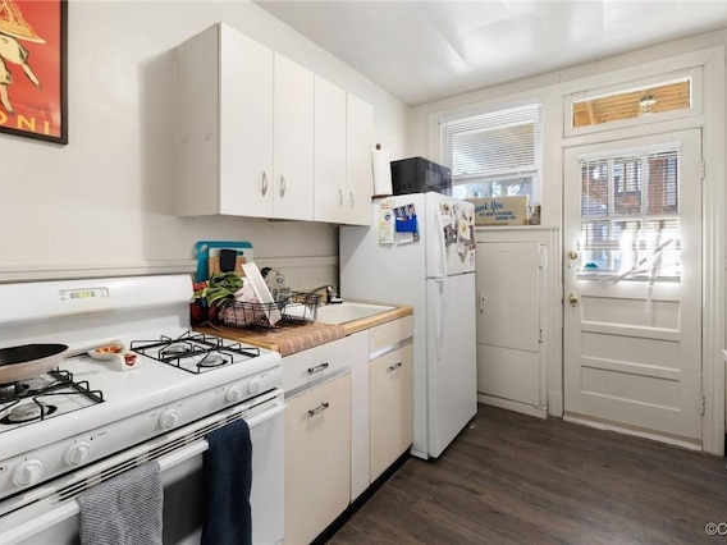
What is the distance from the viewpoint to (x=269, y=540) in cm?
130

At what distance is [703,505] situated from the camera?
1807mm

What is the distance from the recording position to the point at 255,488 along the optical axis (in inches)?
48.7

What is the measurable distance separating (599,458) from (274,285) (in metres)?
2.22

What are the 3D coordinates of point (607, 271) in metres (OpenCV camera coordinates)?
(1.73, 0.00, 2.61)

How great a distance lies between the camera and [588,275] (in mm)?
2670

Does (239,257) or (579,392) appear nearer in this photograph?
(239,257)

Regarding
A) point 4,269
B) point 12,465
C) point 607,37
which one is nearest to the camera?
point 12,465

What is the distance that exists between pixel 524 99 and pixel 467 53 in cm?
70

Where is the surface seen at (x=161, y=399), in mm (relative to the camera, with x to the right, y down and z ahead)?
(-515, 326, 983)

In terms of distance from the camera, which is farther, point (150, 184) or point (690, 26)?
point (690, 26)

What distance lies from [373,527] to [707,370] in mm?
2284

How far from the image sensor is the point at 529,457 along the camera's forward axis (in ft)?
7.47

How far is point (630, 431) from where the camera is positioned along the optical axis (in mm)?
2545

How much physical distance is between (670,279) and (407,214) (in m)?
1.81

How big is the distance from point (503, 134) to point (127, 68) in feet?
8.59

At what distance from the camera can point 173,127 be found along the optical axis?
1.71m

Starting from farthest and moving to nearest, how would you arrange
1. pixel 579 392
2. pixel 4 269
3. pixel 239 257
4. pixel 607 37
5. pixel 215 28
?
pixel 579 392
pixel 607 37
pixel 239 257
pixel 215 28
pixel 4 269

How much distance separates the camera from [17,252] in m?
1.30

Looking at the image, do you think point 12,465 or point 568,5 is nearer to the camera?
point 12,465

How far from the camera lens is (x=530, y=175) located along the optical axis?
295cm

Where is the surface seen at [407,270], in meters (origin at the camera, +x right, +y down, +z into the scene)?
(0.27, -0.01, 2.25)

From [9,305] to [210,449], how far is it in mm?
797
